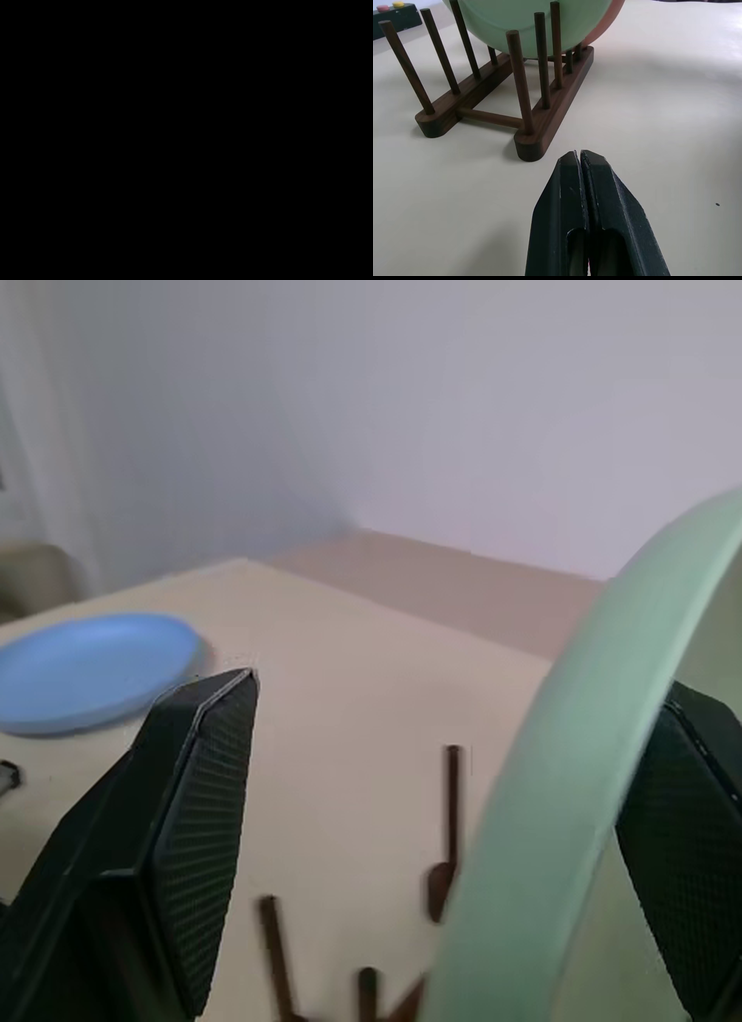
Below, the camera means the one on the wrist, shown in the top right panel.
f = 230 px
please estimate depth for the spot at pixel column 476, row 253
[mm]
126
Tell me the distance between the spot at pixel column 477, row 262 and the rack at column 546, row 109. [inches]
5.1
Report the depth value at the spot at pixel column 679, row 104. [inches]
9.1
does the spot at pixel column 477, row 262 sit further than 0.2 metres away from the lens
No
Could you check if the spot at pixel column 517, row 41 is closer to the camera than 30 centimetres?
Yes
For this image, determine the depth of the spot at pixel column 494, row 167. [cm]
18.1
